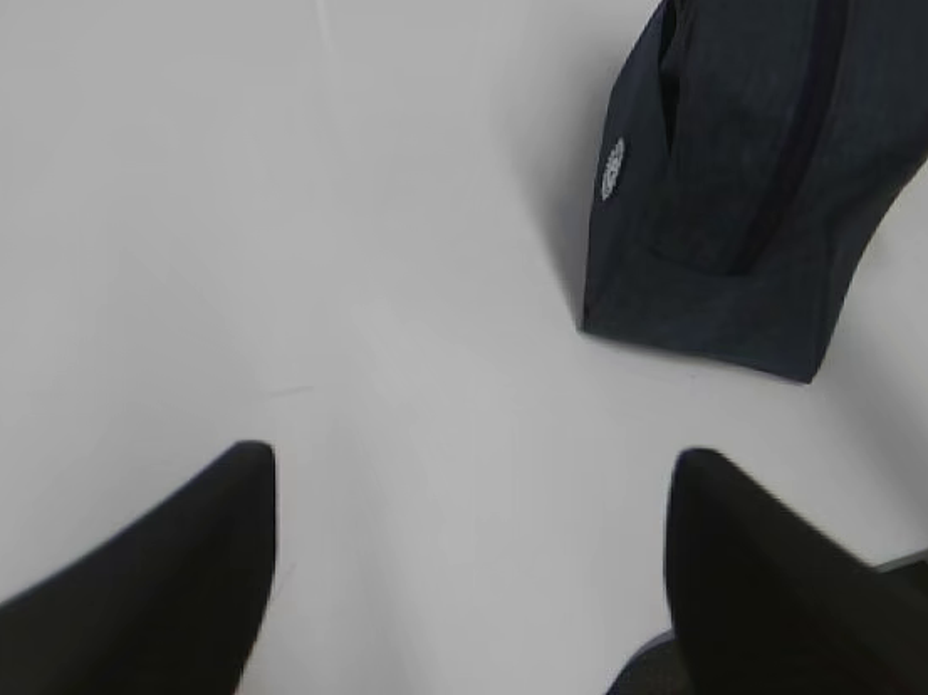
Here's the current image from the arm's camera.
(1) Left/right offset of the small round white emblem at (615,172) with respect to the end effector (cm)?
Solution: 7.3 centimetres right.
(2) How far must the jaws travel forward to reach the level of the small round white emblem at (615,172) (cm)?
Solution: 29.7 centimetres.
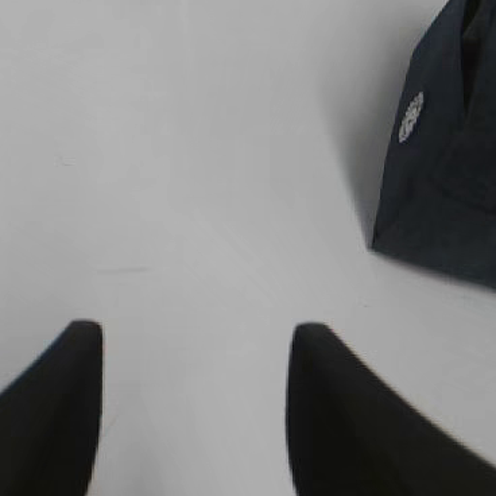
(3) Left/right offset of the small pale round emblem at (413,116) with respect to the end effector (cm)?
Solution: 13.2 centimetres right.
(4) How far must the jaws travel forward to reach the level of the small pale round emblem at (413,116) (cm)?
Solution: 28.4 centimetres.
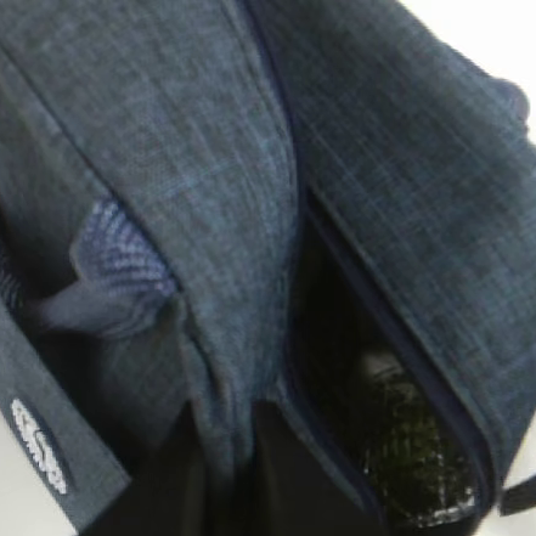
(5) Left/right offset of the bag fabric at (195,206) with respect to the end effector (cm)?
Solution: 0.6 centimetres left.
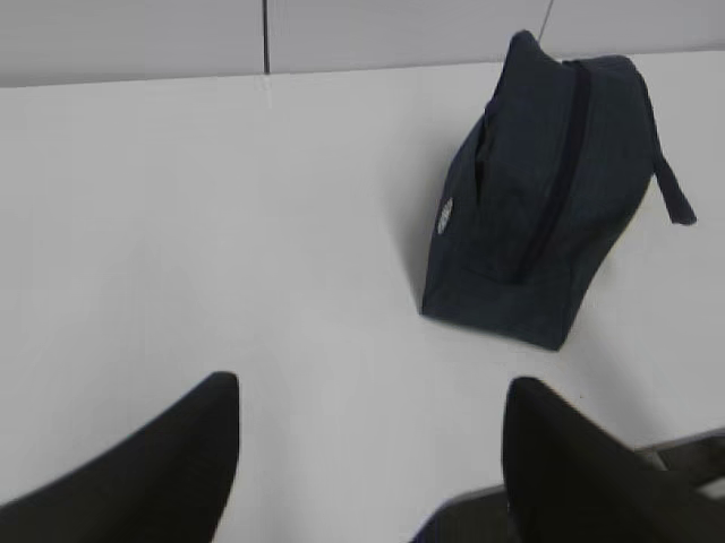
(6) Left/right offset of the lunch bag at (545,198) with respect to the end effector (cm)?
Solution: 10.9 centimetres right.
